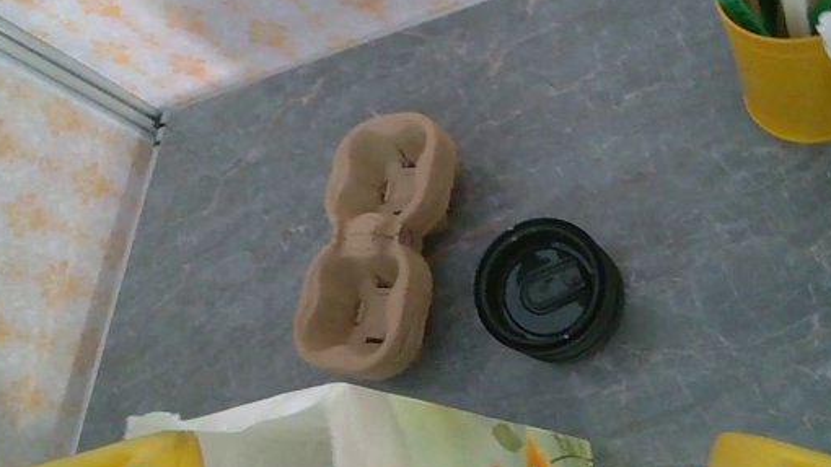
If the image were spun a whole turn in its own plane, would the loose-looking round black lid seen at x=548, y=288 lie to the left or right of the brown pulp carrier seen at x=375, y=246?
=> right
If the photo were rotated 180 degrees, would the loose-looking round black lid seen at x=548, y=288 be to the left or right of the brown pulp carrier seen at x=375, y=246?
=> left
